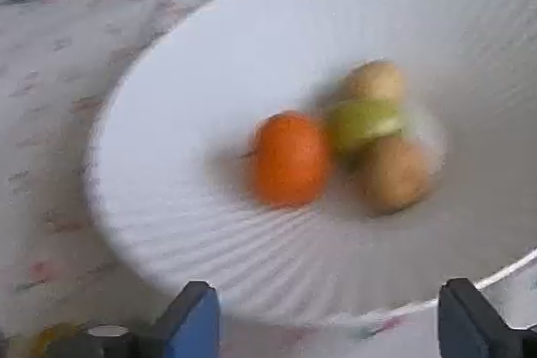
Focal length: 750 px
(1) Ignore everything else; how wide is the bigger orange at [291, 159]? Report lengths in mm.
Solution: 30 millimeters
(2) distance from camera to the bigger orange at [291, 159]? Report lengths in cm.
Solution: 27.8 centimeters
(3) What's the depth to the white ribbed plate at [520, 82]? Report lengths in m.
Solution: 0.304 meters
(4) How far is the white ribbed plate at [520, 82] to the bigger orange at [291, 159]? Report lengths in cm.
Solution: 10.1 centimeters
